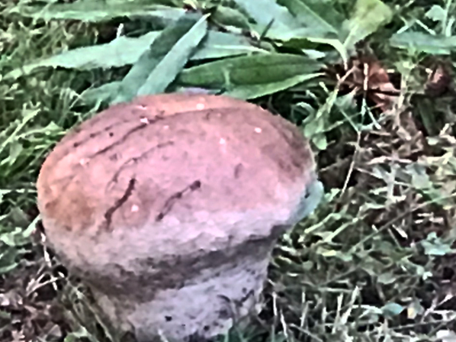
Find which of the long pointed leaf near column 101, row 10 and the mushroom near column 176, row 210 lies farther from the camera.
Options: the long pointed leaf | the mushroom
the long pointed leaf
The mushroom stem near column 194, row 300 is how far from the camera?
Options: 294 millimeters | 582 millimeters
582 millimeters
How far back from the lens is pixel column 288, row 83?
Options: 1236 millimeters | 427 millimeters | 2103 millimeters | 726 millimeters
726 millimeters
Between pixel column 27, row 272 and pixel column 114, row 269, which is further from where the shot was taken?
Options: pixel column 114, row 269 | pixel column 27, row 272
pixel column 27, row 272
Estimate depth: pixel column 401, row 106.
Options: 1422 millimeters | 731 millimeters
731 millimeters
